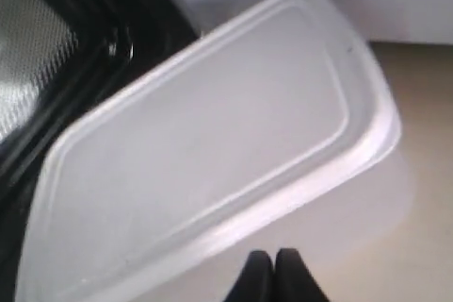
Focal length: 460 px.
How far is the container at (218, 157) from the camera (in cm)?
20.1
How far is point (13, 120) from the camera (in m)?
0.282
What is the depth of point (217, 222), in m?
0.173
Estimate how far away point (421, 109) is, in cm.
23.3
